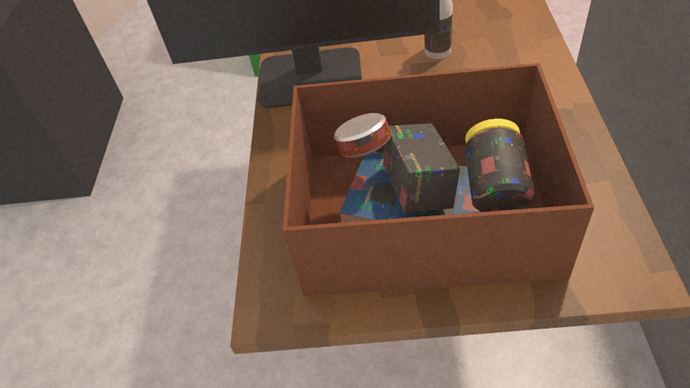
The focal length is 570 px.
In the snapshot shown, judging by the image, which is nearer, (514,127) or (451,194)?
(514,127)

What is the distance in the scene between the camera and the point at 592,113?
107.4cm

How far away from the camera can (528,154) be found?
1.02 m

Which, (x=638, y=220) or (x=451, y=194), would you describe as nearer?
(x=451, y=194)

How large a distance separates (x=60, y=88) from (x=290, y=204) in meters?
1.74

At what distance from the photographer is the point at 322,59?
1258 mm

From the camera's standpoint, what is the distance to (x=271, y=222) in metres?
0.99

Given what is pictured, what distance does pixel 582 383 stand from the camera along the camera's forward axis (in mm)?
1621

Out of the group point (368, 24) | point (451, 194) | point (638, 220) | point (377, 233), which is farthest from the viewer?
point (368, 24)

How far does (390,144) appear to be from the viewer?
89.8cm

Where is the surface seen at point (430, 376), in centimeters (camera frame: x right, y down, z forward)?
(24.9, 53.4, 168.4)

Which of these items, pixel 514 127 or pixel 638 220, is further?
pixel 638 220

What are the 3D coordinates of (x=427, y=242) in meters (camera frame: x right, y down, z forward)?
(0.112, 0.066, 0.781)

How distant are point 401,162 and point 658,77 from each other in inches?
38.53

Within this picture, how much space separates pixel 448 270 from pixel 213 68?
222.9cm

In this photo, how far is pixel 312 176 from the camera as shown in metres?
1.04

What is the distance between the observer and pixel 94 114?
2.41m

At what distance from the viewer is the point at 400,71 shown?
47.96 inches

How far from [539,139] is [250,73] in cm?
201.2

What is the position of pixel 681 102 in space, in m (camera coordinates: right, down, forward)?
(0.801, -0.217, 1.368)

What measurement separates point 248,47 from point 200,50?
0.10 meters

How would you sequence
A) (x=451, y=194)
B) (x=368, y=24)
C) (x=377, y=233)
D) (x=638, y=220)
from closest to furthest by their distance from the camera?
(x=377, y=233) < (x=451, y=194) < (x=638, y=220) < (x=368, y=24)

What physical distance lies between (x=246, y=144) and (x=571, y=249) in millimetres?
1799
